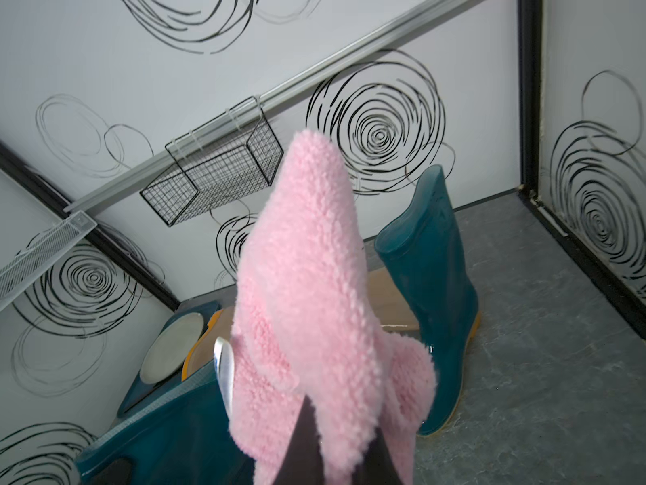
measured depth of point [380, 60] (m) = 0.550
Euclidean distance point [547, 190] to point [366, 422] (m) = 0.777
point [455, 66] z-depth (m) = 0.539
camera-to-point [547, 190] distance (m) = 0.614
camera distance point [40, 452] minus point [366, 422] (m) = 0.600
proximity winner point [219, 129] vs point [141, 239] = point [219, 129]
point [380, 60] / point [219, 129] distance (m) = 0.378
